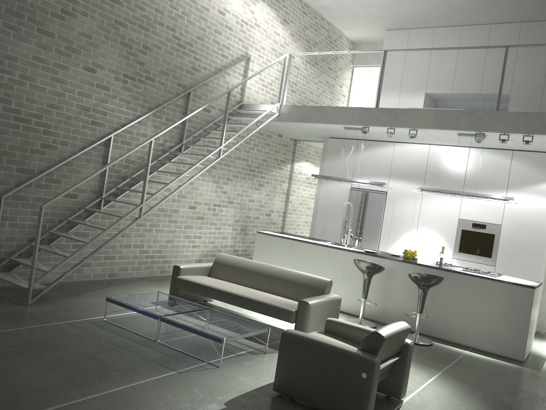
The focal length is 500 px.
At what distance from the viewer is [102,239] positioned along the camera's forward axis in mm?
7425

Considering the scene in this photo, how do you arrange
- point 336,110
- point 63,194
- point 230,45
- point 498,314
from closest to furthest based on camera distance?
point 63,194
point 498,314
point 336,110
point 230,45

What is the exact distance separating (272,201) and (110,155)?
447 centimetres

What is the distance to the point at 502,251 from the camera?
830cm

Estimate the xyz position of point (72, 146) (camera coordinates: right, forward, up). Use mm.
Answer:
(-2718, 6818, 797)

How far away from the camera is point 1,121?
5.99 meters

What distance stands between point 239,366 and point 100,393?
139cm

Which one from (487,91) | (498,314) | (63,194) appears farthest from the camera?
(487,91)

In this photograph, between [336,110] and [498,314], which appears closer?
[498,314]

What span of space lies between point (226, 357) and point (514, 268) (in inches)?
218

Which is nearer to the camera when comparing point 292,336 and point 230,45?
point 292,336

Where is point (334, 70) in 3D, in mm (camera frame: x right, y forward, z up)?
(1563, 12553, 3380)

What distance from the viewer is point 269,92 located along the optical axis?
10.4 meters

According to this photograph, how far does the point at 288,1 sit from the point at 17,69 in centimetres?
618

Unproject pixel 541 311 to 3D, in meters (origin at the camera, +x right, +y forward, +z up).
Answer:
(4.58, 8.50, -1.81)

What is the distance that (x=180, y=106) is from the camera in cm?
836

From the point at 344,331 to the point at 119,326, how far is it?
7.84 feet

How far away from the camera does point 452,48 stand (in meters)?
7.53

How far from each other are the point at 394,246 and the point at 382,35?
5.89m

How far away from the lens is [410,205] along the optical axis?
921 cm

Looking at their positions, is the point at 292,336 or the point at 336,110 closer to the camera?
the point at 292,336

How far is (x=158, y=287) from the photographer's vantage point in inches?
297

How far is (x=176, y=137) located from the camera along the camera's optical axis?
8373 millimetres
